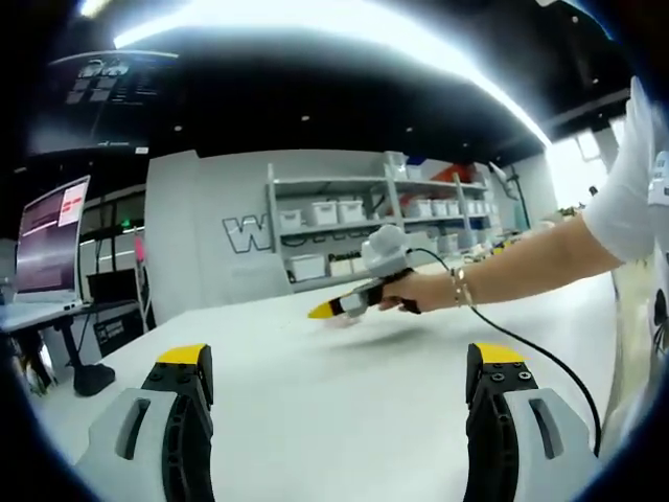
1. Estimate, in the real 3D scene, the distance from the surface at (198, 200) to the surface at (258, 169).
About 103.3 cm.
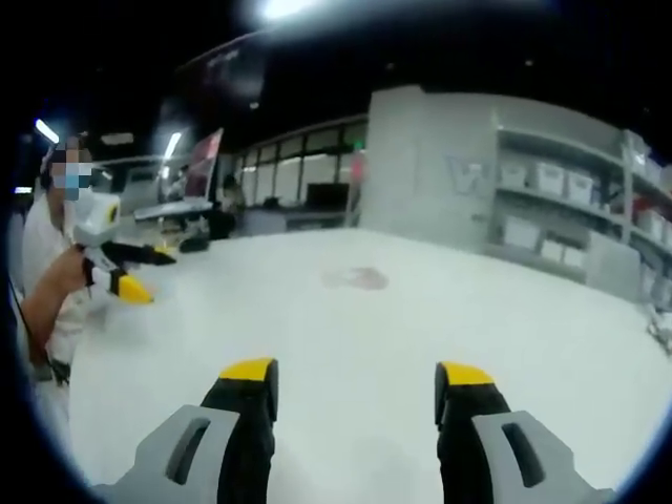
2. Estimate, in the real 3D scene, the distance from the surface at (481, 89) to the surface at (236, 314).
About 396.9 cm.
